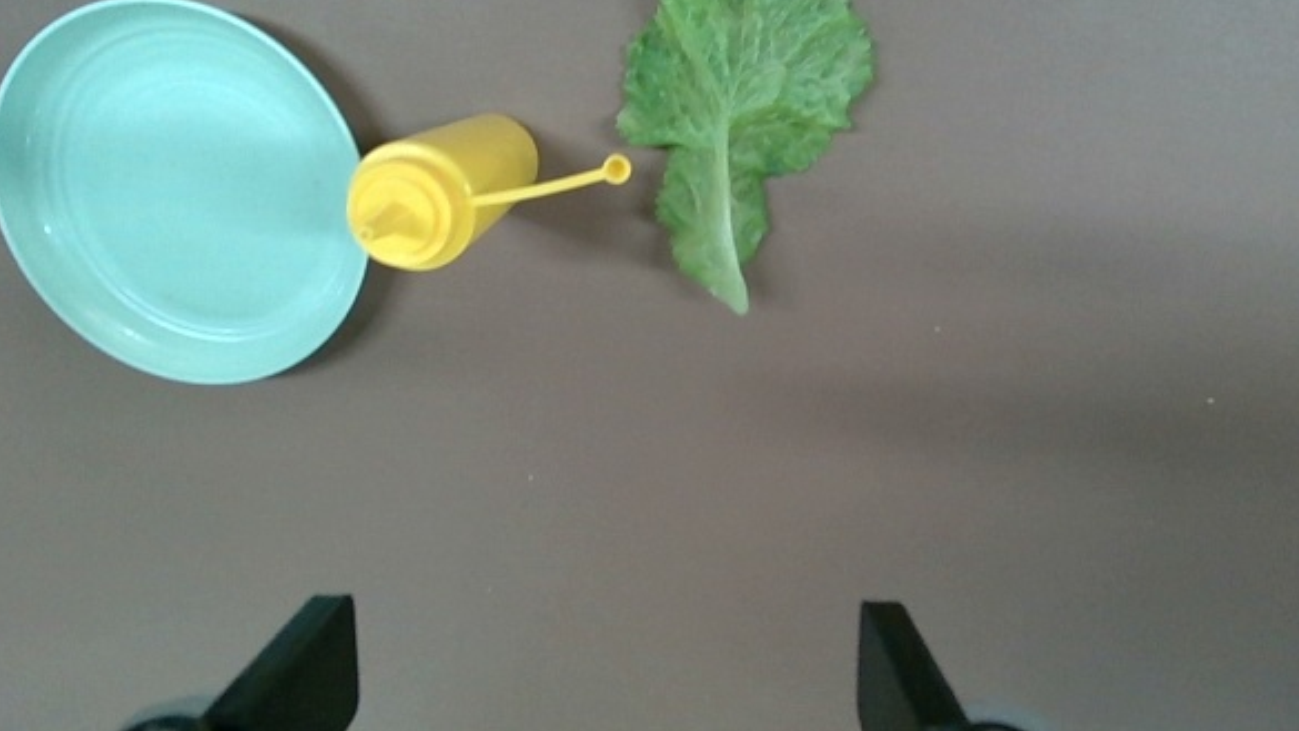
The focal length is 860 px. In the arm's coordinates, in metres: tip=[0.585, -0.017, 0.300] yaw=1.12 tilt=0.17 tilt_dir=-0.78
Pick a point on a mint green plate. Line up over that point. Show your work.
Mint green plate: pixel (174, 161)
Going straight down, the gripper lands at: (676, 263)
Offset right in the image ≈ -0.264 m
Offset up in the image ≈ 0.056 m
Image right, in the arm's axes = (cos(yaw), sin(yaw)) = (cos(1.12), sin(1.12)) = (0.436, 0.900)
Image up, in the arm's axes = (-sin(yaw), cos(yaw)) = (-0.900, 0.436)
Move = offset right · image right + offset up · image up = -0.264 · (0.436, 0.900) + 0.056 · (-0.900, 0.436) = (-0.166, -0.213) m
New position = tip + move = (0.585, -0.017) + (-0.166, -0.213) = (0.419, -0.230) m
Distance to move = √((-0.166)² + (-0.213)²) = 0.270 m
Lined up already (within 0.02 m)? 0.270 ≥ 0.02, so no
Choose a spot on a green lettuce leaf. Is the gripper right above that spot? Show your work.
Green lettuce leaf: pixel (751, 61)
Going straight down, the gripper lands at: (676, 263)
Offset right in the image ≈ 0.037 m
Offset up in the image ≈ 0.102 m
Image right, in the arm's axes = (cos(yaw), sin(yaw)) = (cos(1.12), sin(1.12)) = (0.436, 0.900)
Image up, in the arm's axes = (-sin(yaw), cos(yaw)) = (-0.900, 0.436)
Move = offset right · image right + offset up · image up = 0.037 · (0.436, 0.900) + 0.102 · (-0.900, 0.436) = (-0.076, 0.078) m
New position = tip + move = (0.585, -0.017) + (-0.076, 0.078) = (0.509, 0.061) m
Distance to move = √((-0.076)² + 0.078²) = 0.109 m
Lined up (within 0.02 m)? 0.109 ≥ 0.02, so no
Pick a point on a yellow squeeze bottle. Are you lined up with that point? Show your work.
Yellow squeeze bottle: pixel (427, 192)
Going straight down, the gripper lands at: (676, 263)
Offset right in the image ≈ -0.081 m
Offset up in the image ≈ 0.060 m
Image right, in the arm's axes = (cos(yaw), sin(yaw)) = (cos(1.12), sin(1.12)) = (0.436, 0.900)
Image up, in the arm's axes = (-sin(yaw), cos(yaw)) = (-0.900, 0.436)
Move = offset right · image right + offset up · image up = -0.081 · (0.436, 0.900) + 0.060 · (-0.900, 0.436) = (-0.089, -0.047) m
New position = tip + move = (0.585, -0.017) + (-0.089, -0.047) = (0.496, -0.064) m
Distance to move = √((-0.089)² + (-0.047)²) = 0.101 m
Lined up (within 0.02 m)? 0.101 ≥ 0.02, so no
